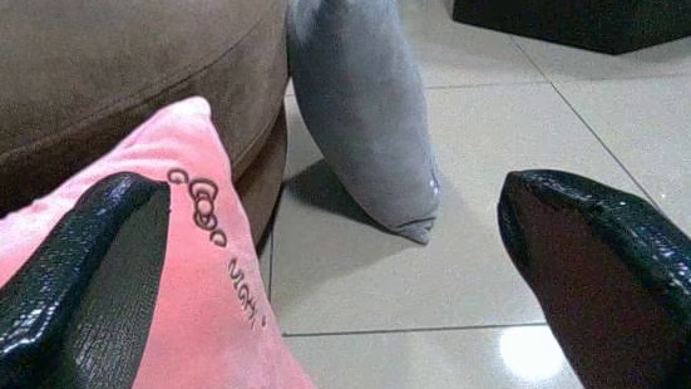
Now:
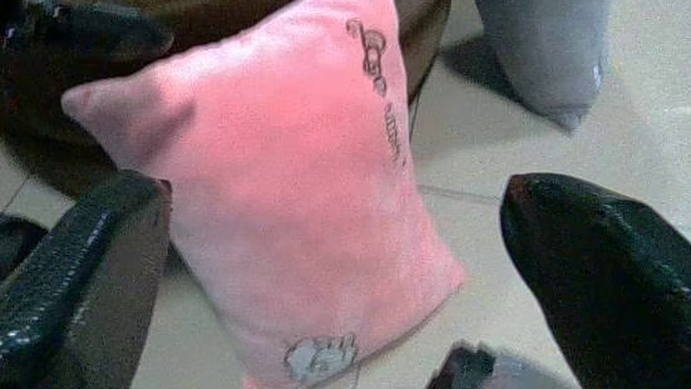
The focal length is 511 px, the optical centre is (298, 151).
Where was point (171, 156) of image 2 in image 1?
out of view
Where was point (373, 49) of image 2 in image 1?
[203, 200]
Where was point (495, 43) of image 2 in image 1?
[336, 169]
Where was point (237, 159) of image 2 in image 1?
hidden
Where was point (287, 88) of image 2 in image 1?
hidden
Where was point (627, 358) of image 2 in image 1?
on the gripper
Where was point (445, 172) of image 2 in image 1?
[313, 313]
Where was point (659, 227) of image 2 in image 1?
on the gripper
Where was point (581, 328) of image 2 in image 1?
on the gripper
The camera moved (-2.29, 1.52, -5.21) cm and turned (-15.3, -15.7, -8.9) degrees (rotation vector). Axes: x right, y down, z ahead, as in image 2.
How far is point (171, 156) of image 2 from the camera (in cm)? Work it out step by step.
Match in image 1: out of view, so can't triangulate
Depth ≈ 36.3 cm
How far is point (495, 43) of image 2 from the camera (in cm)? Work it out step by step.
Match in image 1: (336, 169)
Lens distortion: small
Corrected for the turn = (336, 169) rotated by (15.3, 15.7, 8.9) degrees = (494, 45)
Disparity in y = 45 - 43 = 2 px, too small to triangulate
Depth ≈ 67.1 cm
